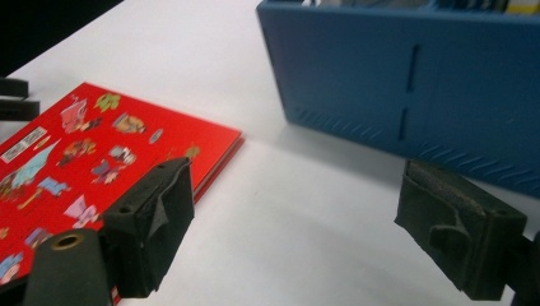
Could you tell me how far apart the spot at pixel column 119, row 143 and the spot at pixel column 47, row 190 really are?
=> 6.5cm
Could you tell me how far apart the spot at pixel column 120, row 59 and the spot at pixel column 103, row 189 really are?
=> 23.1cm
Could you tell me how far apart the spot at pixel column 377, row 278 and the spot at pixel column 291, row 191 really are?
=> 6.8cm
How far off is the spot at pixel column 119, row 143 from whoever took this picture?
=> 23.7cm
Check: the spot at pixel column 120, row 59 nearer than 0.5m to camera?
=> yes
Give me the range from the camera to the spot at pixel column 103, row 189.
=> 20.9cm
